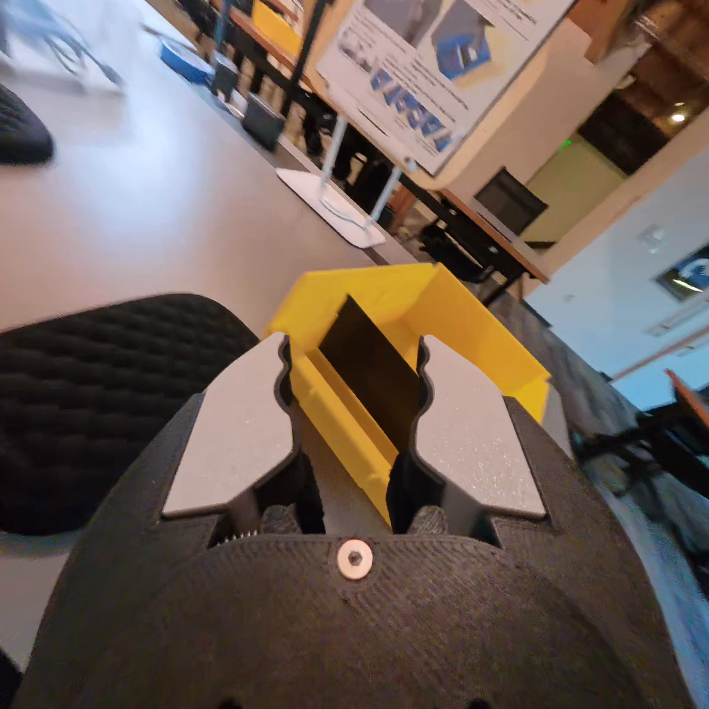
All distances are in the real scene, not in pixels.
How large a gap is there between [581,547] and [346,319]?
248 mm

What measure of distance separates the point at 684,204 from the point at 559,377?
236.6cm

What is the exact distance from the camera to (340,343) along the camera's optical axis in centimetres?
30.1

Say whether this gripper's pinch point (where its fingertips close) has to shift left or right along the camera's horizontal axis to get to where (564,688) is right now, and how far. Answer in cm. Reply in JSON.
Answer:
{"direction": "right", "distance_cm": 2.7}

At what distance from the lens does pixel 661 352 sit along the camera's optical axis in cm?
380.8

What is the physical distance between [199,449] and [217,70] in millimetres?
863

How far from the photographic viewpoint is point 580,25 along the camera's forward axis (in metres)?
4.627

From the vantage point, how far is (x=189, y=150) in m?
0.445

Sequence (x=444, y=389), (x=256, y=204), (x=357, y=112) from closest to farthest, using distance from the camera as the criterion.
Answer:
(x=444, y=389)
(x=256, y=204)
(x=357, y=112)

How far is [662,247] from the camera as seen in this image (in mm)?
3445

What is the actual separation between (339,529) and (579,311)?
4.955m

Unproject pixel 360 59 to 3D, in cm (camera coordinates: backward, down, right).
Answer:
(-48.8, -48.4, 1.0)

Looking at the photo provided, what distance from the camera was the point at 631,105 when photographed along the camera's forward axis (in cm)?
489.5

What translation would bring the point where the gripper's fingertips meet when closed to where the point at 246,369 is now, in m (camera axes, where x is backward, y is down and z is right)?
(0.043, 0.013, -0.036)

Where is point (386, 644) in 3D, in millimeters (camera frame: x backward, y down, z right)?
(-41, 40, 4)

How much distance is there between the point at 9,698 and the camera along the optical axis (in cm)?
11.3

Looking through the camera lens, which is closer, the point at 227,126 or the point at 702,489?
the point at 227,126

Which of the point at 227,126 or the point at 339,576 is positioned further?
the point at 227,126

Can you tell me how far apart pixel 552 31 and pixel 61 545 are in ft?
2.374

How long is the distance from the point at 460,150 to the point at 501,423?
21.13 inches

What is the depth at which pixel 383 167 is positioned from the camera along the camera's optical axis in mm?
2057

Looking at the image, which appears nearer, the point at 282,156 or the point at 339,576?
the point at 339,576

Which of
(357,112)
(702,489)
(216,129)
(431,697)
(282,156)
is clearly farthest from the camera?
(702,489)

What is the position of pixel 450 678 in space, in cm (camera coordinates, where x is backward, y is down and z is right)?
(-3.8, 4.2, 1.2)

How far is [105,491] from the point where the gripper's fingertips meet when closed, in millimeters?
148

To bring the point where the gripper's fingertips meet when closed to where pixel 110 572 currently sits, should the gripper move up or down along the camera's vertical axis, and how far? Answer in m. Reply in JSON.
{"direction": "down", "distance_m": 0.046}

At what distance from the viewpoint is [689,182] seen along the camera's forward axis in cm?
316.8
